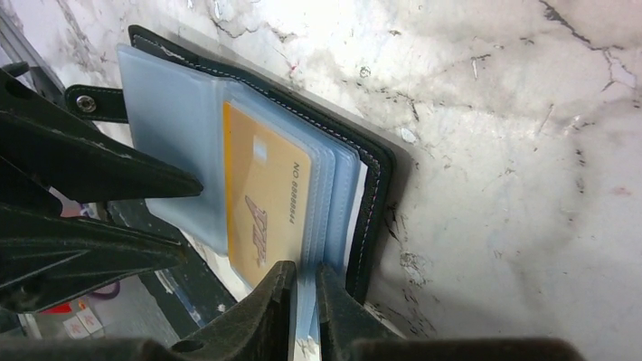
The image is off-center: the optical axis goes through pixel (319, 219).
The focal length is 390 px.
**State the position of the gold card relative to the fingertips of the gripper as x, y, z values in millimetres, with the camera axes being x right, y up, z backward.**
(-14, 39, 2)

